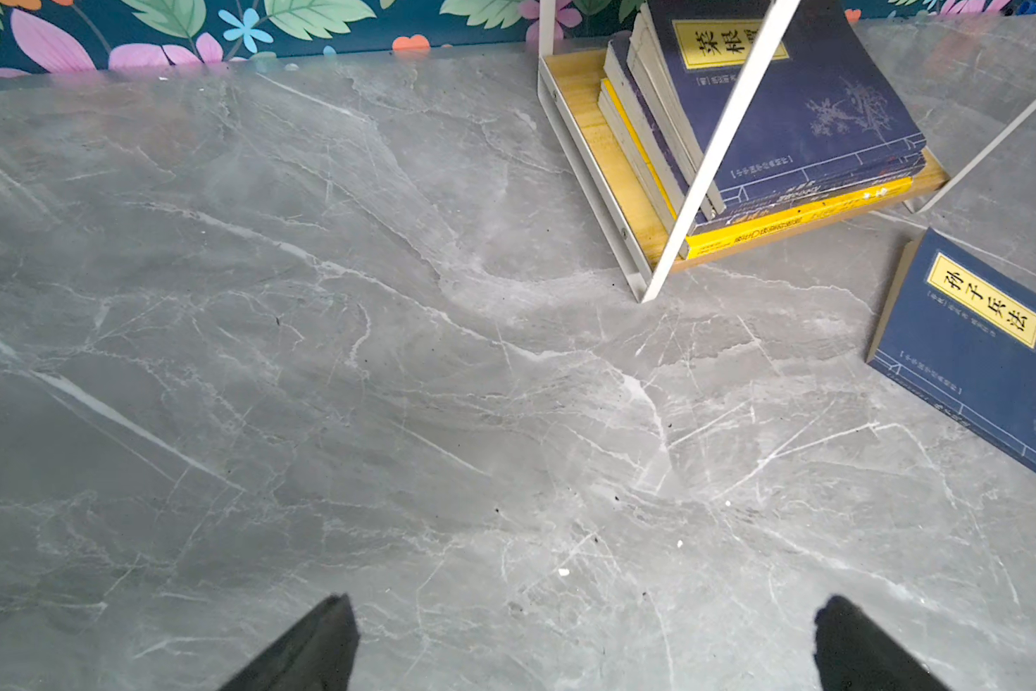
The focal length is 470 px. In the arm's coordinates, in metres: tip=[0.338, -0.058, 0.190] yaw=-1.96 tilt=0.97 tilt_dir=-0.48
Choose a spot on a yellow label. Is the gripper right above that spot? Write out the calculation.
Yellow label: pixel (951, 277)
Going straight down, the gripper lands at: (537, 633)
Gap right in the picture: about 0.322 m
Gap up in the picture: about 0.232 m
Picture right, in the arm's axes = (cos(yaw), sin(yaw)) = (cos(-1.96), sin(-1.96)) = (-0.379, -0.925)
Picture up, in the arm's axes = (-sin(yaw), cos(yaw)) = (0.925, -0.379)
Move = gap right * picture right + gap up * picture up = 0.322 * (-0.379, -0.925) + 0.232 * (0.925, -0.379) = (0.093, -0.386) m
Target = tip + move = (0.338, -0.058) + (0.093, -0.386) = (0.431, -0.444) m
Distance to move = sqrt(0.093^2 + (-0.386)^2) = 0.397 m
Lined up (within 0.02 m)? 0.397 >= 0.02, so no
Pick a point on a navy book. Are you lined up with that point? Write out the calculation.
Navy book: pixel (829, 122)
Going straight down, the gripper lands at: (537, 633)
Gap right in the picture: about 0.180 m
Gap up in the picture: about 0.281 m
Picture right, in the arm's axes = (cos(yaw), sin(yaw)) = (cos(-1.96), sin(-1.96)) = (-0.379, -0.925)
Picture up, in the arm's axes = (-sin(yaw), cos(yaw)) = (0.925, -0.379)
Move = gap right * picture right + gap up * picture up = 0.180 * (-0.379, -0.925) + 0.281 * (0.925, -0.379) = (0.192, -0.273) m
Target = tip + move = (0.338, -0.058) + (0.192, -0.273) = (0.530, -0.331) m
Distance to move = sqrt(0.192^2 + (-0.273)^2) = 0.334 m
Lined up (within 0.02 m)? 0.334 >= 0.02, so no
